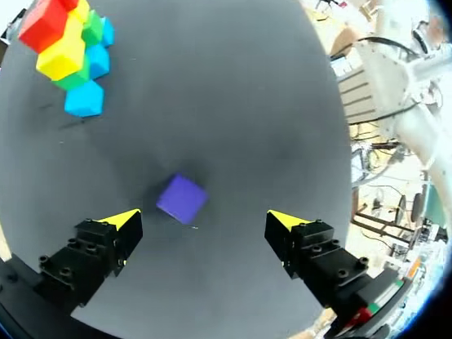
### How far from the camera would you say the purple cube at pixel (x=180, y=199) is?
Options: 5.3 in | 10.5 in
5.3 in

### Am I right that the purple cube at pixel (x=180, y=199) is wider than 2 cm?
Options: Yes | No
Yes

